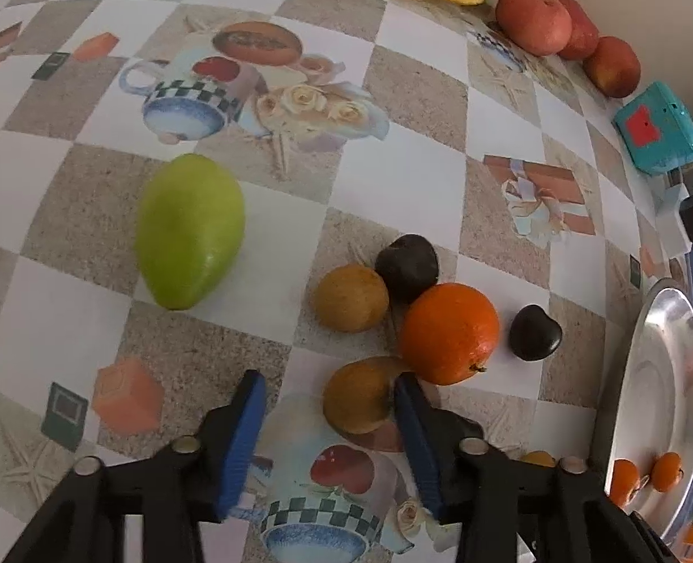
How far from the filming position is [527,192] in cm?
18.7

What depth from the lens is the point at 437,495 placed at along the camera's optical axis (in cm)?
6.6

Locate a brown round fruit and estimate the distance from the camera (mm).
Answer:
(361, 393), 115 mm

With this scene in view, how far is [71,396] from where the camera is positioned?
100mm

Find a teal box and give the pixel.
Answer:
(658, 128)

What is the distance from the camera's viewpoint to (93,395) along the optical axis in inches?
4.07

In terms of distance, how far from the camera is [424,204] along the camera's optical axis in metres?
0.163

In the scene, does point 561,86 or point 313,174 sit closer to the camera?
point 313,174

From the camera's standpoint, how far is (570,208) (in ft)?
0.649

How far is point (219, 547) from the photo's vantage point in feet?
0.335

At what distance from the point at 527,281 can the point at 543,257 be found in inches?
0.88

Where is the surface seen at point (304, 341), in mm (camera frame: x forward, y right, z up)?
(133, -16, -23)

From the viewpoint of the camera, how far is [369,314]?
4.83 inches

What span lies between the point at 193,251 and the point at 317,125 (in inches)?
3.71

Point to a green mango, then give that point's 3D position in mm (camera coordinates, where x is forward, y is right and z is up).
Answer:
(188, 231), at (97, -48, 15)

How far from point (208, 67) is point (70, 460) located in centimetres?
19.9

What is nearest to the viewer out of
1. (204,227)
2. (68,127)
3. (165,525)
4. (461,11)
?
(165,525)

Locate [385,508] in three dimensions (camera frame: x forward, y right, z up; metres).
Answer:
(0.125, 0.018, -0.097)

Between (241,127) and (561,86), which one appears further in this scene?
(561,86)

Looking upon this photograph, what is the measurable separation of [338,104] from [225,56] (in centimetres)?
7.0
